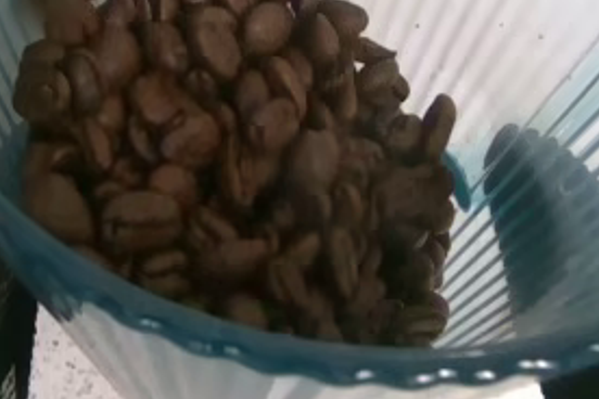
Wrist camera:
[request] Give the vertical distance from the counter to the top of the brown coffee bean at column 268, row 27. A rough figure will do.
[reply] ~14 cm
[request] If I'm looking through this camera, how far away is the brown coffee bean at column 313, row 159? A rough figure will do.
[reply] ~12 cm
